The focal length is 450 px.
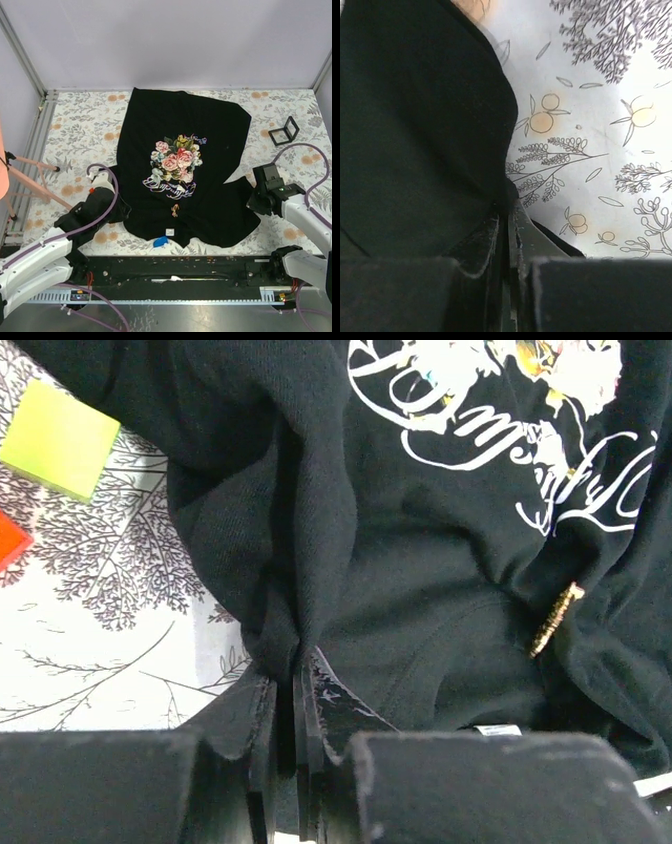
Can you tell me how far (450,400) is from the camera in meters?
0.220

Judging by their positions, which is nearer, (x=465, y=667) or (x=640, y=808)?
(x=640, y=808)

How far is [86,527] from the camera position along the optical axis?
149mm

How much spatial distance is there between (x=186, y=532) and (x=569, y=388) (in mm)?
233

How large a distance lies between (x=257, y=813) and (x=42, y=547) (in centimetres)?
12.7

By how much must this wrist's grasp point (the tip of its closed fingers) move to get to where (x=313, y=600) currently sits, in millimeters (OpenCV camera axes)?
(8, -18, -18)

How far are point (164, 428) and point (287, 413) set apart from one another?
50 millimetres

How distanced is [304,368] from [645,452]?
23.1 centimetres

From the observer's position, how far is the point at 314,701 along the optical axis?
3.62 inches

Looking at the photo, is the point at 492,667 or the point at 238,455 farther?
the point at 492,667

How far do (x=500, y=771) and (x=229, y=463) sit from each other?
0.142 metres

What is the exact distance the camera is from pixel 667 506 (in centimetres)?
30.6

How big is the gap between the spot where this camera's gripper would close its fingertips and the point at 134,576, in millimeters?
65

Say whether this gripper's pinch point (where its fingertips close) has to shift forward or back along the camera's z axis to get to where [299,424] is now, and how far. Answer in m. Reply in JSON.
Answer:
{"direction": "back", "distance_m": 0.020}

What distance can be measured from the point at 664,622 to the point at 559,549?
128 mm

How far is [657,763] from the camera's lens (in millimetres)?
307

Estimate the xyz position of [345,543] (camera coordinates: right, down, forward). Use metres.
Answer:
(0.003, -0.015, 0.142)

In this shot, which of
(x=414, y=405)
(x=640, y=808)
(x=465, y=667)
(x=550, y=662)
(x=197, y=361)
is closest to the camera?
(x=640, y=808)

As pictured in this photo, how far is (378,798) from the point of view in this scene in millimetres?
31

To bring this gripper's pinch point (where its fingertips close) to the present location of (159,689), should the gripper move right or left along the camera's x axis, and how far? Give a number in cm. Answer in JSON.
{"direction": "left", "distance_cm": 5.2}

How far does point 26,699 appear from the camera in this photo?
0.470 ft

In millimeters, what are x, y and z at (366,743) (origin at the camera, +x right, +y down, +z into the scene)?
(2, 11, 34)

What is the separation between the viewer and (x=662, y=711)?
302 millimetres

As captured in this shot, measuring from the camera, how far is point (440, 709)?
22.9 centimetres

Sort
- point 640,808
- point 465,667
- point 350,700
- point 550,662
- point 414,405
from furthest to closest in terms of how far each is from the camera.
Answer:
point 550,662 → point 465,667 → point 414,405 → point 350,700 → point 640,808

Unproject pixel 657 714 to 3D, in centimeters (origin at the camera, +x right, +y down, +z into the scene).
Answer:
(20.3, 7.8, 30.0)

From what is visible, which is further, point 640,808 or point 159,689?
point 159,689
